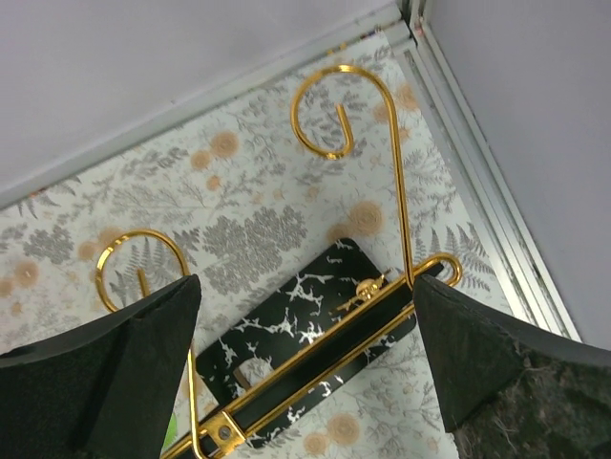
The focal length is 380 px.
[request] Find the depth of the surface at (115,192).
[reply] 543mm.
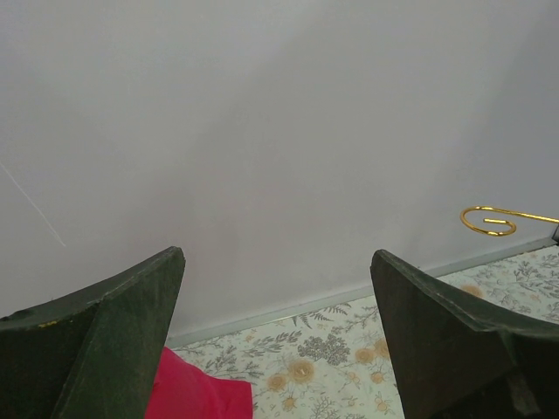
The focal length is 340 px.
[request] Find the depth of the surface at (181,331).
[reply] 621mm.
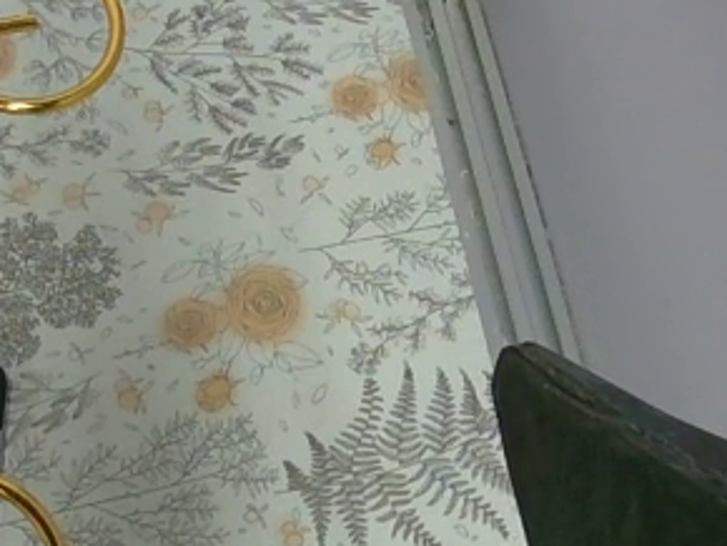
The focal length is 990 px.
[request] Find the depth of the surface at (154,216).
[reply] 536mm.
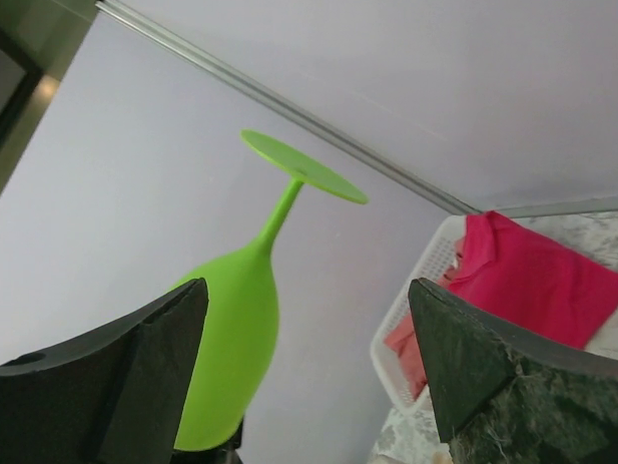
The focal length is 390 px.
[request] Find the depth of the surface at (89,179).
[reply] 803mm.
